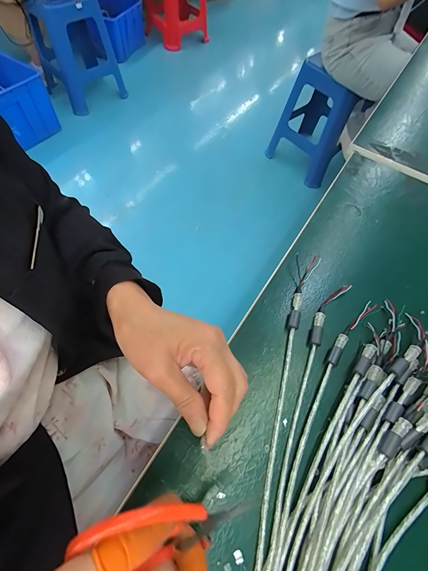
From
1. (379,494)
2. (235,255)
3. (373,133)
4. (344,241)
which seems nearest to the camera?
(379,494)

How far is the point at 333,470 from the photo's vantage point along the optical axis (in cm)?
23.5

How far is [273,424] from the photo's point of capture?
262mm

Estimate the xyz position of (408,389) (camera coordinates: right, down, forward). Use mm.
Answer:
(181, 97, 264)

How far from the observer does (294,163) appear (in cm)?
160.8

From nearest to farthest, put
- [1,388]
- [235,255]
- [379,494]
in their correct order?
[1,388]
[379,494]
[235,255]

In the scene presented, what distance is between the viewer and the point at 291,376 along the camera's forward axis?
28.3cm

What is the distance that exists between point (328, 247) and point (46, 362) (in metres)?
0.345

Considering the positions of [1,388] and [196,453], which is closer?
[1,388]

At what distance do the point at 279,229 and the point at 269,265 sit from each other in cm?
25.8

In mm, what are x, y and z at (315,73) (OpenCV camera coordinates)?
(458, -954, 1267)

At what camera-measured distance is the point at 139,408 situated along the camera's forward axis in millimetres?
441

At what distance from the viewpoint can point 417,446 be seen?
0.239 metres

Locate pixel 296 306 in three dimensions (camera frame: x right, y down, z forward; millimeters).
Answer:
(93, 23, 317)

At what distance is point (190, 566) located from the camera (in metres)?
0.167

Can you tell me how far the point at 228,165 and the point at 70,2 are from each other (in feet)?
3.800

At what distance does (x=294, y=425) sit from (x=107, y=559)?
0.178 m

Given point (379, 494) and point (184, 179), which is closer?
point (379, 494)

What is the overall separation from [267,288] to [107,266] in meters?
0.177

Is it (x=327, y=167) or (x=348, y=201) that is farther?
(x=327, y=167)

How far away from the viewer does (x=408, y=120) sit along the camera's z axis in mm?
516

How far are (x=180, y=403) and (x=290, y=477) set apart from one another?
0.118 m

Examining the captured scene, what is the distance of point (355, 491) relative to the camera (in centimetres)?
22.3
